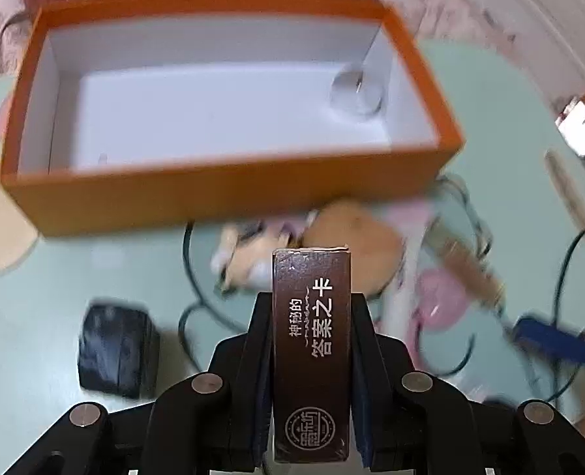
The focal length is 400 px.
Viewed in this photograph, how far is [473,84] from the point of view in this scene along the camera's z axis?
335 millimetres

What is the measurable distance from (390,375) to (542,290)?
247 millimetres

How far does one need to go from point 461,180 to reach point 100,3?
0.278 metres

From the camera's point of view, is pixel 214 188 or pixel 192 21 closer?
pixel 214 188

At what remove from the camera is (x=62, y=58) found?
21.6cm

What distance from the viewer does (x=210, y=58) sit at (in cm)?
25.7

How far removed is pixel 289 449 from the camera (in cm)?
9.1

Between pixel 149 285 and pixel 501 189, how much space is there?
266 millimetres

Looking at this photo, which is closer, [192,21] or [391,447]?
[391,447]

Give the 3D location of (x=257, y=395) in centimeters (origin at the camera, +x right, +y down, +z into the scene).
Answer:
(-0.7, 3.2, 7.7)

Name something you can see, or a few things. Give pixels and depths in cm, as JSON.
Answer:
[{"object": "orange box", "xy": [218, 186], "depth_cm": 18.1}, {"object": "brown card box", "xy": [311, 341], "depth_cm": 9.3}]

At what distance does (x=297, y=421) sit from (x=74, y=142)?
21.6 centimetres

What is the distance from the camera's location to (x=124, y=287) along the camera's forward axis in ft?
0.658

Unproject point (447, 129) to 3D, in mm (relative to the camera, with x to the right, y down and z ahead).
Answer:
(90, -61, 214)

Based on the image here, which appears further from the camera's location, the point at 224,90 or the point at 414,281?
the point at 224,90

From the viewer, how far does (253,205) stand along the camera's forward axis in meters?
0.210

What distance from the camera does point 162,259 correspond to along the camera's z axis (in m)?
0.211

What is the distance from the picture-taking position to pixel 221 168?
168mm
